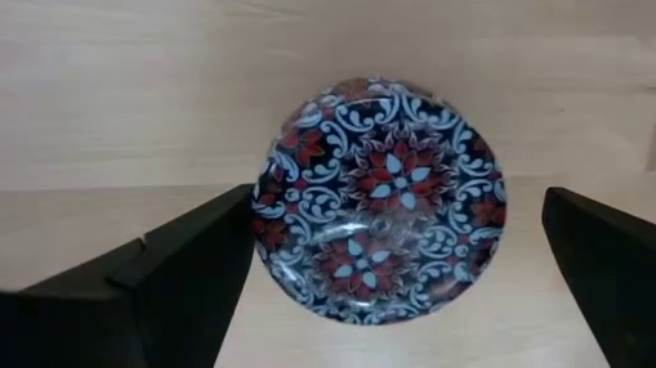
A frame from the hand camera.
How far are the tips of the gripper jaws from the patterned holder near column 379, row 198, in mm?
Approximately 16 mm.
